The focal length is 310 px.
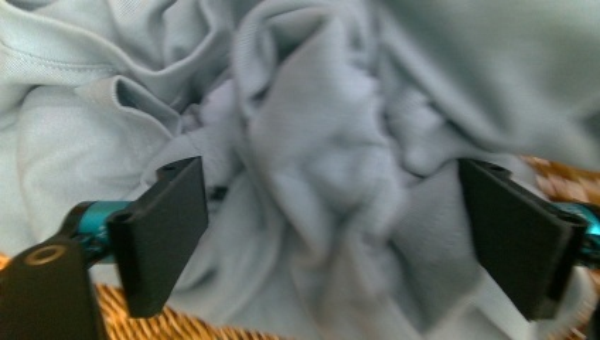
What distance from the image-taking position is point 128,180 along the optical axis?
0.388 ft

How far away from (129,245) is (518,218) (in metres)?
0.092

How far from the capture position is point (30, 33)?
10.2 cm

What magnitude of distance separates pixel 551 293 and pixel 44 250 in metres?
0.111

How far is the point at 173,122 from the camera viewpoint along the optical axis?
4.67 inches

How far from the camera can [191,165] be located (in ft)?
0.314

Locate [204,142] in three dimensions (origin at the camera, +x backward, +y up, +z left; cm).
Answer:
(-10.9, 1.0, 3.4)

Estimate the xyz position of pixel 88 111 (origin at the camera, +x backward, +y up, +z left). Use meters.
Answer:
(-0.117, 0.022, 0.081)

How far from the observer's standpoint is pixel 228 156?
109 millimetres

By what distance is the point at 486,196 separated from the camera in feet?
0.278

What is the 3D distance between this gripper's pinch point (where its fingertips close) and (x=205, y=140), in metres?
0.047

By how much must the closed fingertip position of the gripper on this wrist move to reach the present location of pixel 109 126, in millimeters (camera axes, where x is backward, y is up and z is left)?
(-5, 23, 83)

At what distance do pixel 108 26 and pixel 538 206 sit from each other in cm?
14.4

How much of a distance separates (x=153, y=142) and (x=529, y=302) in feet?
0.413

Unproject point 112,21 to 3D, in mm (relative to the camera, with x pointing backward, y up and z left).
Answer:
(-110, 53, 67)

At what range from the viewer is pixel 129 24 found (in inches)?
4.27

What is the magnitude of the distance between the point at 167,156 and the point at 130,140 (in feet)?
0.061

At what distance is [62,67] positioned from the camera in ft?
0.362

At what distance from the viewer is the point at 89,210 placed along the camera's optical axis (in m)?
0.078
